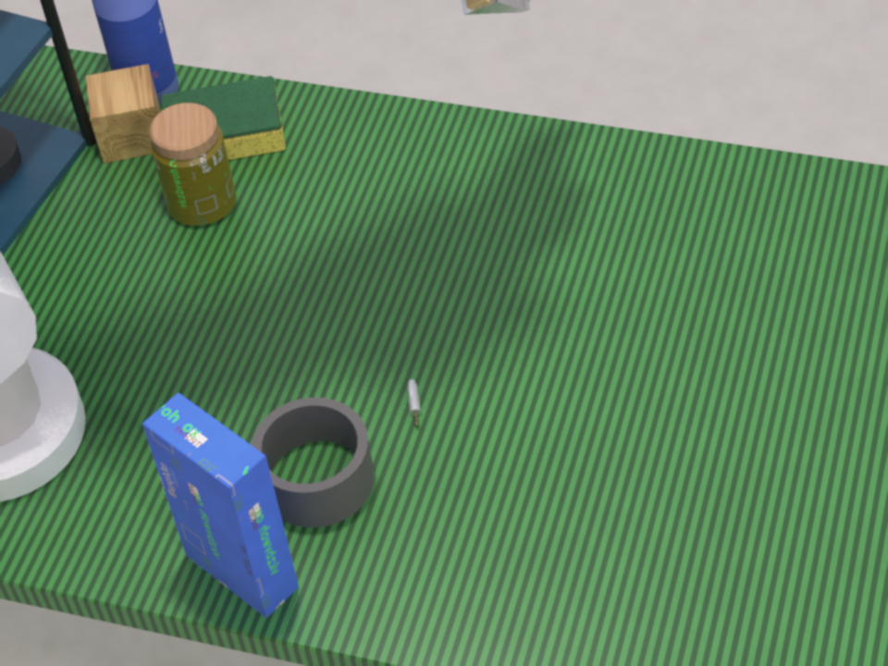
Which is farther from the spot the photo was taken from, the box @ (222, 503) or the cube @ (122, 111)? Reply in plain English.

The cube, I'd say.

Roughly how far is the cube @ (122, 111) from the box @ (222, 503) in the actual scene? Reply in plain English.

My estimate is 0.52 meters.

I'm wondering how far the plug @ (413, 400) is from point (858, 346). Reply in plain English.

Approximately 0.37 meters.

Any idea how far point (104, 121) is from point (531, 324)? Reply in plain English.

They're about 0.44 meters apart.

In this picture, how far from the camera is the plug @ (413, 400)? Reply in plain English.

1.57 meters, roughly.

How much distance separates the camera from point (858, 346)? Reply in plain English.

1.58 meters or so.

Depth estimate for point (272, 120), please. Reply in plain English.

It's 1.76 meters away.

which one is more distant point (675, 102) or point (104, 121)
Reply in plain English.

Point (675, 102) is the more distant one.

